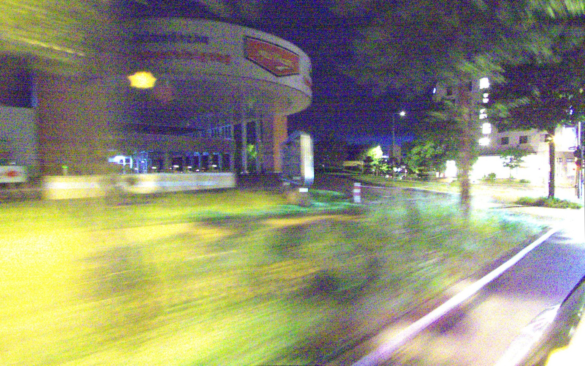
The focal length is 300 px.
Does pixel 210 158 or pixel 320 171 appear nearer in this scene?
pixel 320 171

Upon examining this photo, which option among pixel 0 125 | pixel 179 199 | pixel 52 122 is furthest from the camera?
pixel 52 122

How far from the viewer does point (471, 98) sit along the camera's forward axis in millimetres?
7962

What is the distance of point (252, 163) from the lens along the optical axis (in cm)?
6398

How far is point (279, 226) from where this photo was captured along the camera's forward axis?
305 inches

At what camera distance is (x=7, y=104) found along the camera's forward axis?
29.0 m

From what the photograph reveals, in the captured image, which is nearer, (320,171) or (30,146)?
(30,146)

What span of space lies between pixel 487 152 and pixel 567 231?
2297 inches

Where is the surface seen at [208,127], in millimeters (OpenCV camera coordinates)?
(-18265, -11386, 68998)

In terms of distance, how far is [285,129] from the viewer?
54437mm

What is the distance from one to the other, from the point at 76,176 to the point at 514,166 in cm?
5823

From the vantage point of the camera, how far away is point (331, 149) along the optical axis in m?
74.5

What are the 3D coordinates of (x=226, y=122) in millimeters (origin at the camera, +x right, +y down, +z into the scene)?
(-12625, -11208, 61887)

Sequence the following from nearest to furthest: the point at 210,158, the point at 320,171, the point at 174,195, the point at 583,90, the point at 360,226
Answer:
the point at 360,226 < the point at 174,195 < the point at 583,90 < the point at 320,171 < the point at 210,158

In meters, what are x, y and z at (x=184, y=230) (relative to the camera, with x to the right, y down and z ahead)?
(-2.41, 1.13, 7.01)

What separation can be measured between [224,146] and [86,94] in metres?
61.0

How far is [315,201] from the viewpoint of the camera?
1326cm

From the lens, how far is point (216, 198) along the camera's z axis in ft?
40.1

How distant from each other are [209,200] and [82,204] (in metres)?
4.09

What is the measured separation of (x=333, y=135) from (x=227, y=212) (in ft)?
221

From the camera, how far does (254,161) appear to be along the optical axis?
6194 cm

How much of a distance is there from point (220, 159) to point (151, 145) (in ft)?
56.6

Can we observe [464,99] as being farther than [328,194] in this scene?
No
